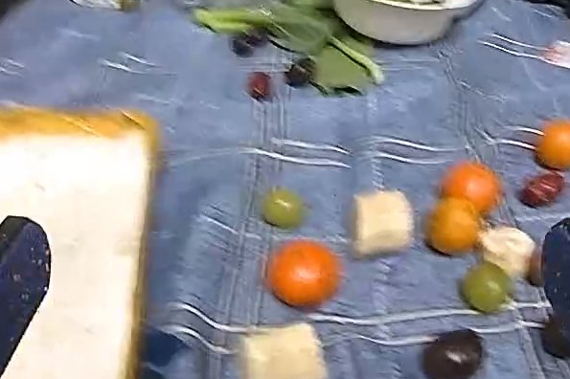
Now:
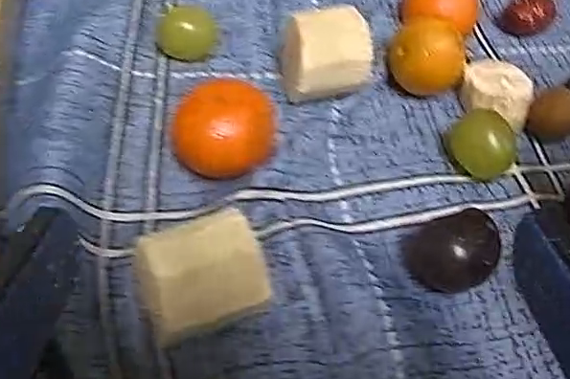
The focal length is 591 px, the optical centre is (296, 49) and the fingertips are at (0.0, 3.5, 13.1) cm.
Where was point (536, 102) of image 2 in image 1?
[537, 257]
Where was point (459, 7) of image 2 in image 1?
[481, 189]
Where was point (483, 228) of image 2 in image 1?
[474, 344]
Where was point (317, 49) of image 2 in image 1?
[372, 222]
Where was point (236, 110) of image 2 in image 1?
[311, 261]
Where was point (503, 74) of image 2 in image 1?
[510, 237]
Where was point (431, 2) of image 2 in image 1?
[462, 185]
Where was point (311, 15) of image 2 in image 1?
[370, 197]
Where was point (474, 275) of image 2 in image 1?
[465, 374]
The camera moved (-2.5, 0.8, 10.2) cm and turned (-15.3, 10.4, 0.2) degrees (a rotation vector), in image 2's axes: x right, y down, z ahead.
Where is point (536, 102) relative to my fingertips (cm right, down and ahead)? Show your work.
Same point in image 1: (537, 257)
Lens distortion: too large to triangulate
Estimated depth ≈ 22.3 cm
Right of the camera ≈ 9.6 cm
Down from the camera ≈ 2.1 cm
From the fingertips = (right, down, depth) - fingertips = (9.6, 2.1, 22.3) - (0.0, 3.5, 13.1) = (9.6, -1.4, 9.2) cm
Between the fingers? no
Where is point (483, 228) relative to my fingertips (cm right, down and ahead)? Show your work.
Same point in image 1: (474, 344)
Lens distortion: too large to triangulate
Estimated depth ≈ 17.2 cm
Right of the camera ≈ 5.8 cm
Down from the camera ≈ 5.6 cm
From the fingertips = (right, down, depth) - fingertips = (5.8, 5.6, 17.2) - (0.0, 3.5, 13.1) = (5.8, 2.1, 4.1) cm
Between the fingers? no
